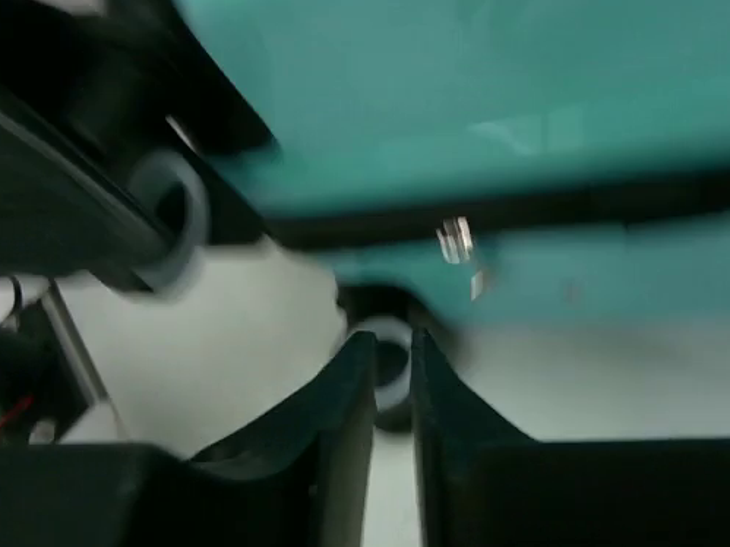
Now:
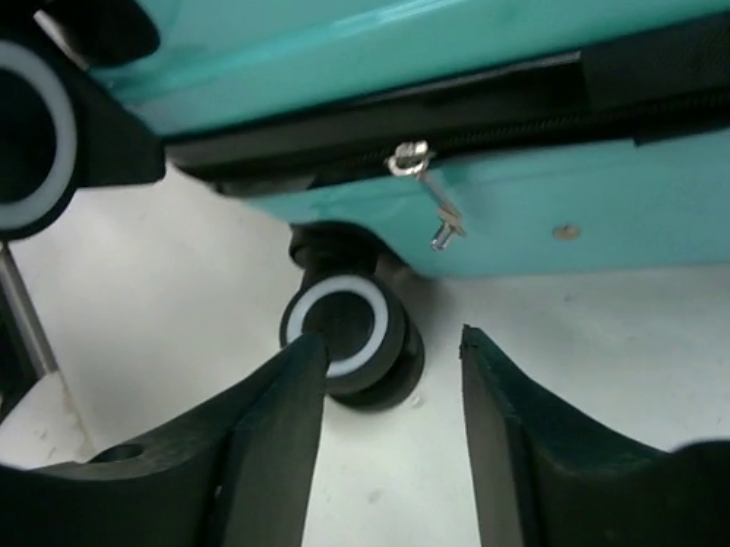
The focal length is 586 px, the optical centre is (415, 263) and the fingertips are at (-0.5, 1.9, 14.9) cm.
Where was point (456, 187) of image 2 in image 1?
[485, 253]
